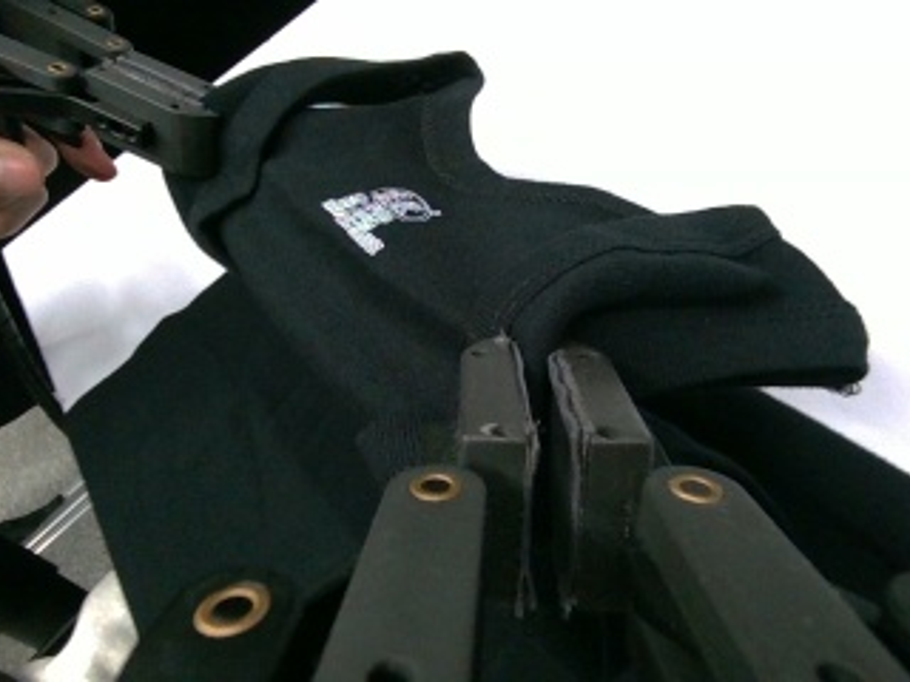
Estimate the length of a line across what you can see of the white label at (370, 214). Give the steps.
True size ≈ 2.0 cm
Opposite edges: (345, 231), (408, 191)
Size in pixels = √((408 - 345)² + (231 - 191)²) = 75 px
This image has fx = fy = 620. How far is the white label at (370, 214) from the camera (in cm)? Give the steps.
Distance from the camera = focal length × true size / size in pixels = 620 × 2.0 / 75 = 16.5 cm
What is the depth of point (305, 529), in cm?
22.3
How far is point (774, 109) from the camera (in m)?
0.249
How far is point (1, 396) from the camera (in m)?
1.156
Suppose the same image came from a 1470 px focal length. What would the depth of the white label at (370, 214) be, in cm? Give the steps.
Distance from the camera = focal length × true size / size in pixels = 1470 × 2.0 / 75 = 39.2 cm
